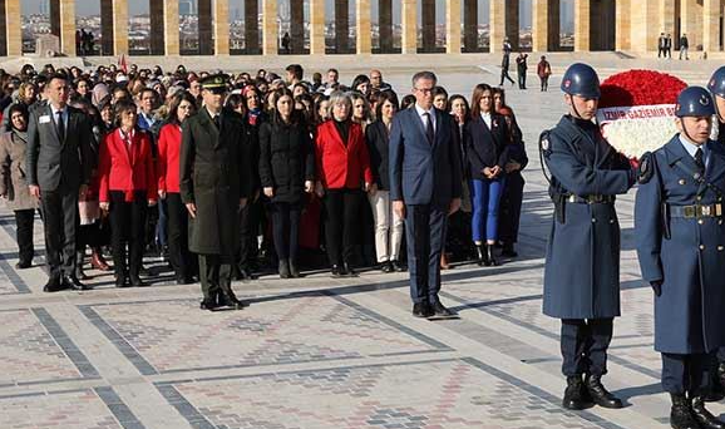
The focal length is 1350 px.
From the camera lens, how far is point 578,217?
7315mm

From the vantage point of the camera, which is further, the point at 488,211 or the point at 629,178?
the point at 488,211

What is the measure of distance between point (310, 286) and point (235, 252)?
1.04m

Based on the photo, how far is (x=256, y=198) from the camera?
474 inches

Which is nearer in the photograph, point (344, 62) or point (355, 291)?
point (355, 291)

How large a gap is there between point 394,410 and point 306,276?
4.47 metres

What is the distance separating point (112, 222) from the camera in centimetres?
1110

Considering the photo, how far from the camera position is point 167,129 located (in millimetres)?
10981

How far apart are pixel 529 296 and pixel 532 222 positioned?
421 centimetres

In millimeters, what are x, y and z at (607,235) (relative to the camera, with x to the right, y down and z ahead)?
(1322, 112, 7326)

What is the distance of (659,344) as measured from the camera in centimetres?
686

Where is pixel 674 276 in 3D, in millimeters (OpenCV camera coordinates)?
(1565, 312, 6828)

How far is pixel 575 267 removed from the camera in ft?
23.9

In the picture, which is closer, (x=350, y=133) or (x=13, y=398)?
(x=13, y=398)

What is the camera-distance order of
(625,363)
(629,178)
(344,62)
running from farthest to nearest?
1. (344,62)
2. (625,363)
3. (629,178)

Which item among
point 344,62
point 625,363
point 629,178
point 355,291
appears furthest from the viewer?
point 344,62

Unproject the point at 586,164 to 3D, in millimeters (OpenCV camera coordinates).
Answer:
(1195, -265, 7247)

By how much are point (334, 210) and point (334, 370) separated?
362 centimetres

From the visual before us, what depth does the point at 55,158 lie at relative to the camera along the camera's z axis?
10879 millimetres

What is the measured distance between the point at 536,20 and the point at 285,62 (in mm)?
14219

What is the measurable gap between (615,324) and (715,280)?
2.81 m

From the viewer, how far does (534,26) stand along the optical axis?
209 ft

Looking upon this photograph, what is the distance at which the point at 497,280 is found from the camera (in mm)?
11451
